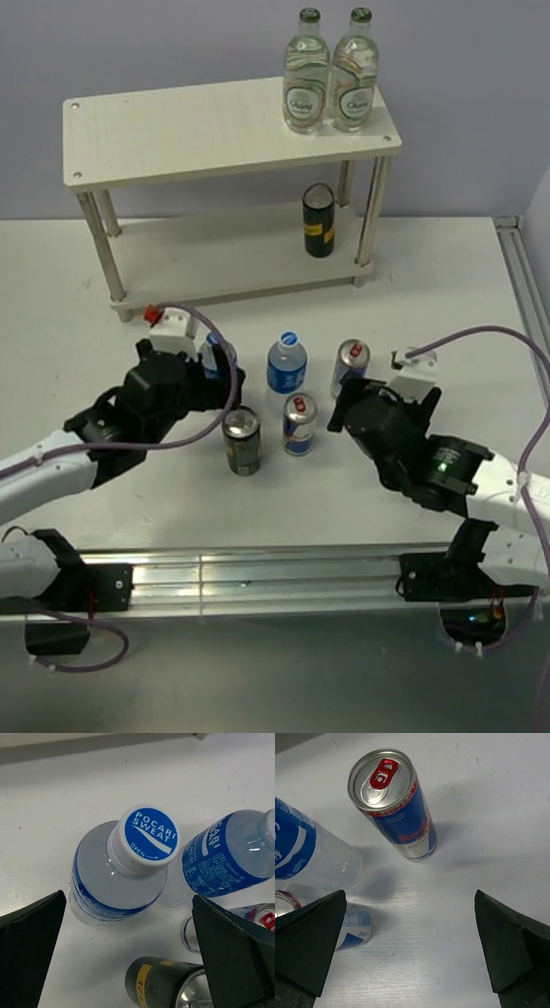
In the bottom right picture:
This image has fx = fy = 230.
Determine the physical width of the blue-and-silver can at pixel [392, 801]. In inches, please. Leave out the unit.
1.9
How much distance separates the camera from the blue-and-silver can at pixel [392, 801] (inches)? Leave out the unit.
6.3
